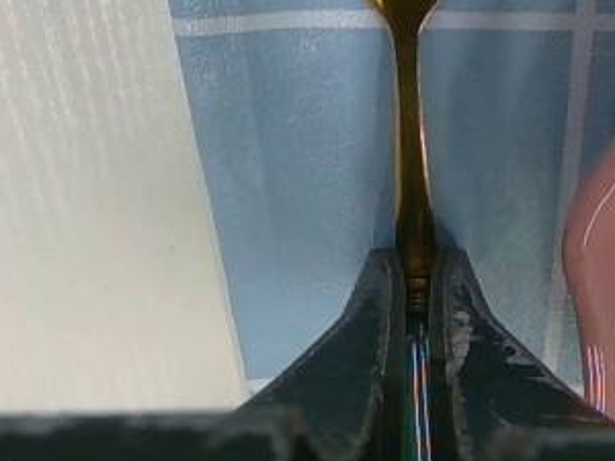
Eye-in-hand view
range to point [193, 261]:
159 millimeters
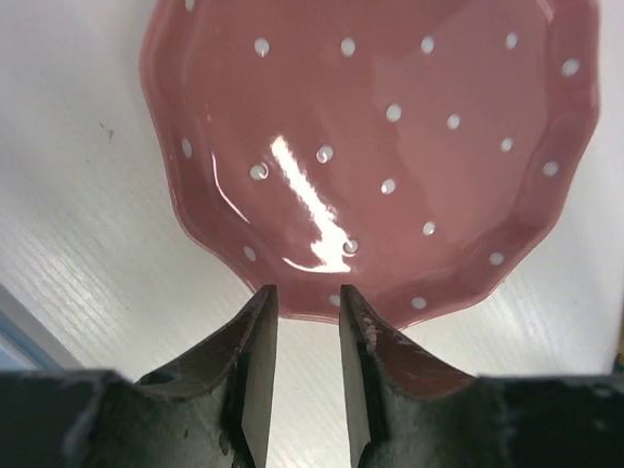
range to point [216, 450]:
55 millimeters
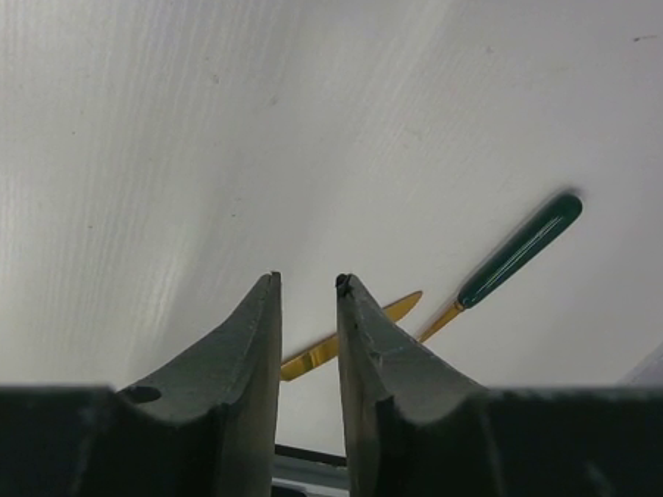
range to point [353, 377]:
85 millimeters
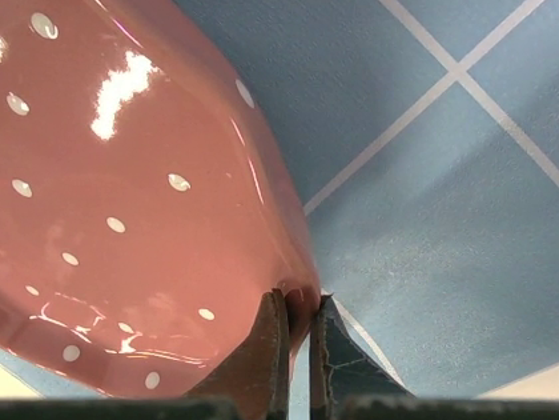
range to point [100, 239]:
167 millimeters
